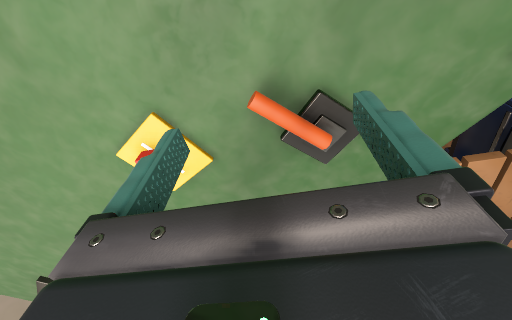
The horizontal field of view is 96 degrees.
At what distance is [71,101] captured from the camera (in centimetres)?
37.3

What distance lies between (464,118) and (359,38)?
0.219m

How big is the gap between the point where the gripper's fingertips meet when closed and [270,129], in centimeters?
23.8

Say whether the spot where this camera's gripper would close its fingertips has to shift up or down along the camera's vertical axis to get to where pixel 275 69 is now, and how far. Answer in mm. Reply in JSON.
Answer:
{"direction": "up", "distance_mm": 104}

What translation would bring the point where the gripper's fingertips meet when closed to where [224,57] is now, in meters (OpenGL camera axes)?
(-0.048, 0.118, -0.166)

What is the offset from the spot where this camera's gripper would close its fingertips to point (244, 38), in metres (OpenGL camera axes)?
(-0.020, 0.135, -0.150)

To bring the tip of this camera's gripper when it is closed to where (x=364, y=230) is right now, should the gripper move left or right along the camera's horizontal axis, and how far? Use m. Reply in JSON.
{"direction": "right", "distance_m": 0.020}

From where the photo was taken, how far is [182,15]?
288 mm

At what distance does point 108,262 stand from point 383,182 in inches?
3.04

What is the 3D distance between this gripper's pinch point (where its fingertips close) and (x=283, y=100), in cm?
21.6

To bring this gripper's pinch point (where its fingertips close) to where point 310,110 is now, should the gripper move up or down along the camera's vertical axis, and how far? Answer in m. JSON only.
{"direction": "up", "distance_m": 0.051}

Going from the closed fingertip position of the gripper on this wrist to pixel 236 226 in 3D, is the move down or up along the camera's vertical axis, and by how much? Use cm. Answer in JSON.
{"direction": "down", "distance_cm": 4.1}

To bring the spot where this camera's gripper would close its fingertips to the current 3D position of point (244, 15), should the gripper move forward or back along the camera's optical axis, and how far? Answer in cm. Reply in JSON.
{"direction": "forward", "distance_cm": 13.4}

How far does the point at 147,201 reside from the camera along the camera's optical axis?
111mm

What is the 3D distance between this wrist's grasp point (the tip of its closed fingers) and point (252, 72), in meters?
0.205

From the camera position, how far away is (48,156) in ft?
1.487

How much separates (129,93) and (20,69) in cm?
15.8

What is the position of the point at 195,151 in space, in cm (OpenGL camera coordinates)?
(-10.8, 1.5, -41.3)

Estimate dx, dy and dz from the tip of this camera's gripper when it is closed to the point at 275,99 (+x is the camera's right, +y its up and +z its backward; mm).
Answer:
(25, 69, -201)

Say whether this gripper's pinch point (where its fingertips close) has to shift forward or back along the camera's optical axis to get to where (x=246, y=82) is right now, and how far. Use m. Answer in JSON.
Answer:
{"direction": "forward", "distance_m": 0.187}
